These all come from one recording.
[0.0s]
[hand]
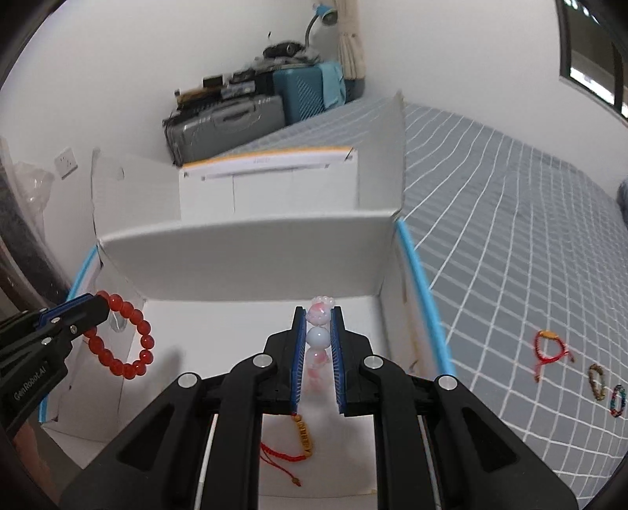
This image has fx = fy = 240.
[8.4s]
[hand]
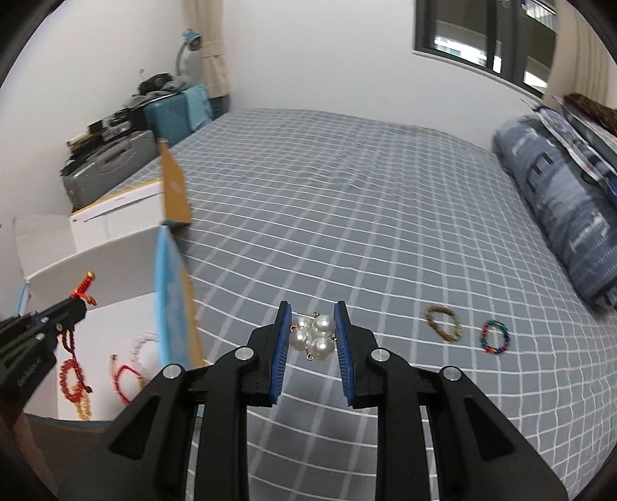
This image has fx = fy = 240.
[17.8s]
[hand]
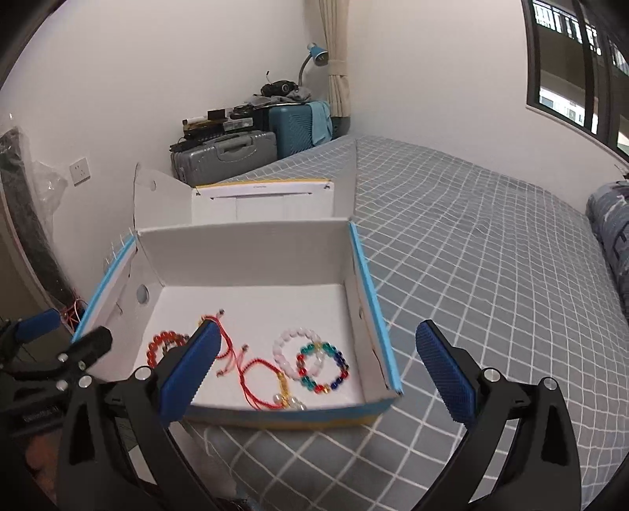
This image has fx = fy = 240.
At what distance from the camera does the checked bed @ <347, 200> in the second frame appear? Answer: 551 mm
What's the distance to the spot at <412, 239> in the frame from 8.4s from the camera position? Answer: 455 mm
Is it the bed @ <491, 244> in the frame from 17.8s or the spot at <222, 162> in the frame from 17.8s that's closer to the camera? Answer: the bed @ <491, 244> in the frame from 17.8s
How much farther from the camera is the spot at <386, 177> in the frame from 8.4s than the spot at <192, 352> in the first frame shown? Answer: 432 mm
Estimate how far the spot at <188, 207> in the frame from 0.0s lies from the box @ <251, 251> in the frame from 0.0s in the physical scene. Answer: 281 mm
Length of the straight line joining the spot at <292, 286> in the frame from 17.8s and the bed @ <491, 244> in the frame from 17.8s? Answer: 520 mm
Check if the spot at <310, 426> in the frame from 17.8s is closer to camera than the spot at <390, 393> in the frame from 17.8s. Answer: no
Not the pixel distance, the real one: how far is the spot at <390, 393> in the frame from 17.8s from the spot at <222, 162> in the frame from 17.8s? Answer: 939 mm
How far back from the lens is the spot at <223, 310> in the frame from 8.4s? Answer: 312 mm
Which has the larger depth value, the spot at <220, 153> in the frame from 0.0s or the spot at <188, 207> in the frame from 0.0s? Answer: the spot at <220, 153> in the frame from 0.0s
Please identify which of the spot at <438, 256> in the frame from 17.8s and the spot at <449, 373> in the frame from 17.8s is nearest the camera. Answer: the spot at <449, 373> in the frame from 17.8s
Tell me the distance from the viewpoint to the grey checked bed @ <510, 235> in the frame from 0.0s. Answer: 368 mm
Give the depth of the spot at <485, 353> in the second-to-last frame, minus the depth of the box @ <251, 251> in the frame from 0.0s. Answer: 40 mm
